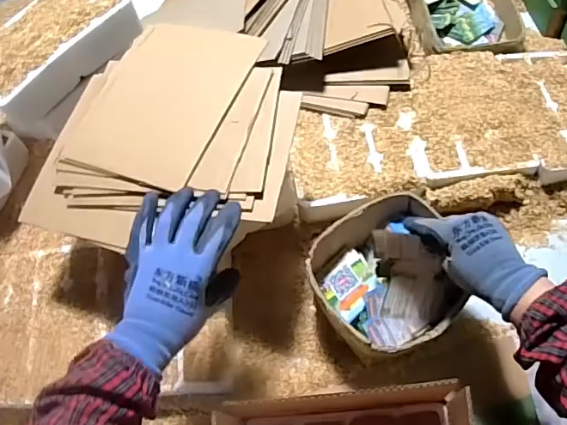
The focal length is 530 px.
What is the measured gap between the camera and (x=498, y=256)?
1.648 feet

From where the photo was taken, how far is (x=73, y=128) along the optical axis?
645 mm

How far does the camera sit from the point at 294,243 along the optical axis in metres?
0.768

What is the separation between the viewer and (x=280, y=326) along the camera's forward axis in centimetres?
72.5

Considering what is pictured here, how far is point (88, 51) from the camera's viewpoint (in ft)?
2.261

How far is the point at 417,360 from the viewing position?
2.185 ft

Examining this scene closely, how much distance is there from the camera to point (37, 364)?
680 mm

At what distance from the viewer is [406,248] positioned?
0.619 m

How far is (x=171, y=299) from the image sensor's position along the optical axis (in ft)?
1.530
